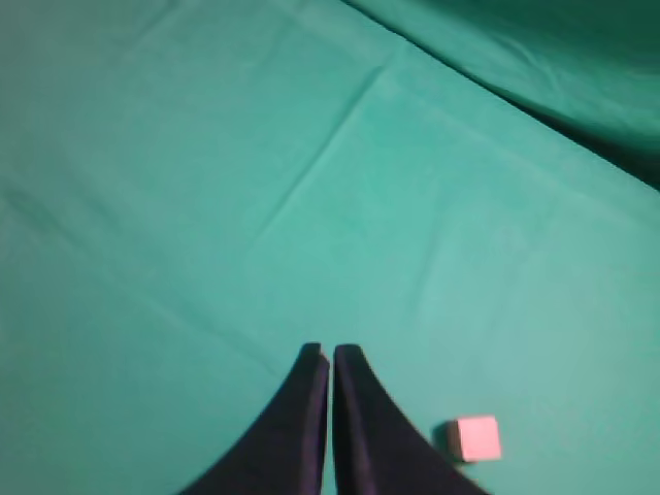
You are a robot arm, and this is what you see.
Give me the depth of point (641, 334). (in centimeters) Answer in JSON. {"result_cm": 47.9}
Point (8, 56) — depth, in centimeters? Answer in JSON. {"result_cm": 51.6}
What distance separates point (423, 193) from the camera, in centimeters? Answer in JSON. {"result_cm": 50.6}
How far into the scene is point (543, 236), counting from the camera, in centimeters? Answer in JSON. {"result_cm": 50.3}
